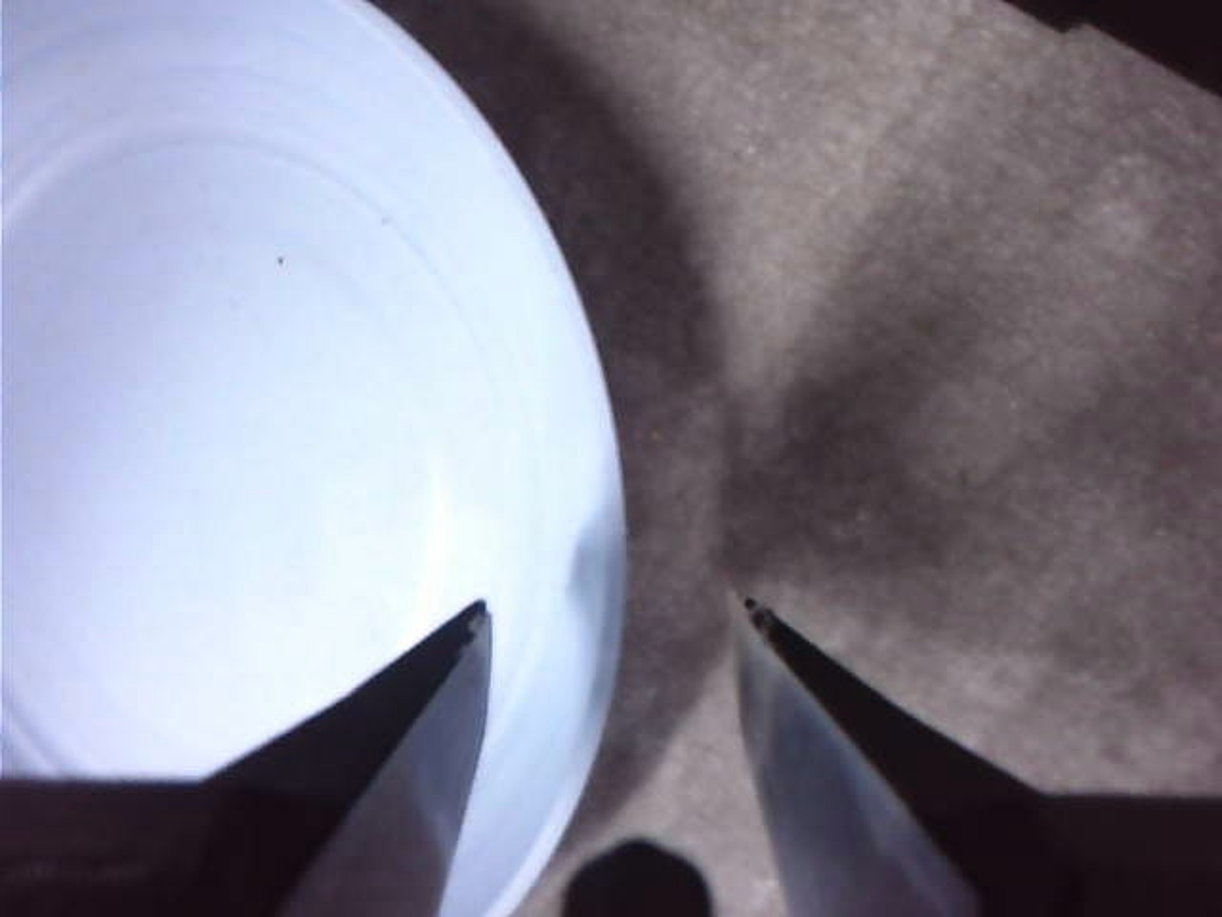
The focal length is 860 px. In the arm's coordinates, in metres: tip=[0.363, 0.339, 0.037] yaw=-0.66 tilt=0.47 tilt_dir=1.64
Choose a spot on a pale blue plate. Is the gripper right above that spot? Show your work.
Pale blue plate: pixel (251, 440)
Where the gripper would land: (625, 621)
Error right in the picture ≈ -0.083 m
Error up in the picture ≈ 0.028 m
Picture right, in the arm's axes = (cos(yaw), sin(yaw)) = (cos(-0.66), sin(-0.66)) = (0.790, -0.613)
Picture up, in the arm's axes = (-sin(yaw), cos(yaw)) = (0.613, 0.790)
Move = error right * picture right + error up * picture up = -0.083 * (0.790, -0.613) + 0.028 * (0.613, 0.790) = (-0.048, 0.073) m
Target = tip + move = (0.363, 0.339) + (-0.048, 0.073) = (0.315, 0.412) m
Length of the move = sqrt((-0.048)^2 + 0.073^2) = 0.087 m
Lined up (within 0.02 m)? 0.087 >= 0.02, so no
